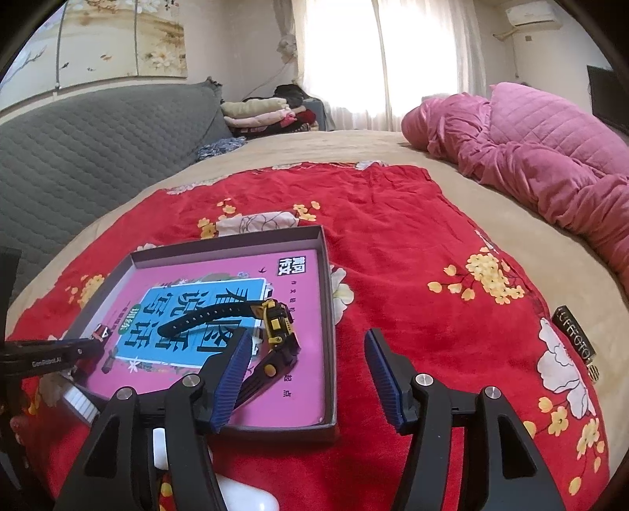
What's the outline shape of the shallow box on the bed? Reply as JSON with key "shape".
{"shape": "rectangular"}
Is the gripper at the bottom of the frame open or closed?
It's open
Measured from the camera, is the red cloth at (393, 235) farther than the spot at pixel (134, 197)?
No.
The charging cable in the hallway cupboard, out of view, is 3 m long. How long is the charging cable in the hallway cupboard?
The charging cable is 3 m long.
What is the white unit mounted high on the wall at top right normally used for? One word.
Cooling
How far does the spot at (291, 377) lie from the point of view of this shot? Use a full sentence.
The spot at (291, 377) has a depth from the camera of 6.4 in.
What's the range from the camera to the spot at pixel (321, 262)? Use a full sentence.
Measured from the camera, the spot at pixel (321, 262) is 10.3 in away.
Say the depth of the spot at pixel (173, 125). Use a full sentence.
The camera is separated from the spot at pixel (173, 125) by 40.2 in.
